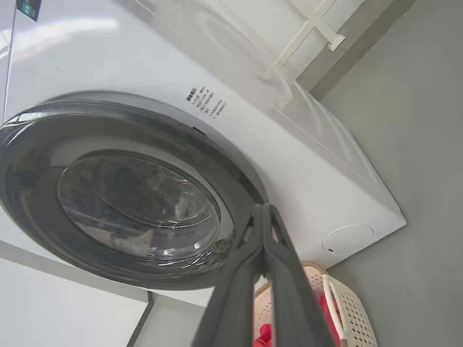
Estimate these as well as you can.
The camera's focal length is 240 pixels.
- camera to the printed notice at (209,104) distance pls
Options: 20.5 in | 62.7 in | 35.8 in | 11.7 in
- 11.7 in
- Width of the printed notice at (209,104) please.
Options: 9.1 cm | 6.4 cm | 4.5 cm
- 4.5 cm
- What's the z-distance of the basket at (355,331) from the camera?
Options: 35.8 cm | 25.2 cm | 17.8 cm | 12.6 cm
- 35.8 cm
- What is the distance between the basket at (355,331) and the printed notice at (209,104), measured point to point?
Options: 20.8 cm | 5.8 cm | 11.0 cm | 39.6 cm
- 39.6 cm
